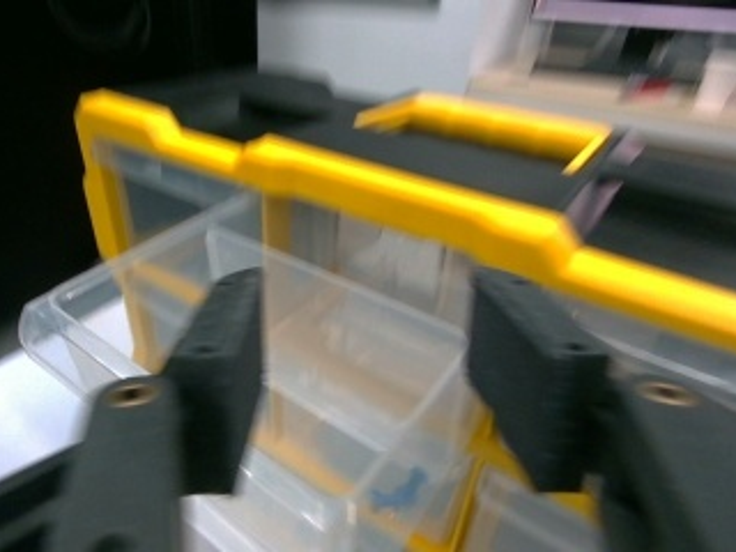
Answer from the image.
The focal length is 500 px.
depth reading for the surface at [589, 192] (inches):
7.7
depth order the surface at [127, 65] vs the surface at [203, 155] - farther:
surface at [127, 65]
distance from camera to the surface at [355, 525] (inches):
4.2
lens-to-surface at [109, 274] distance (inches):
6.7
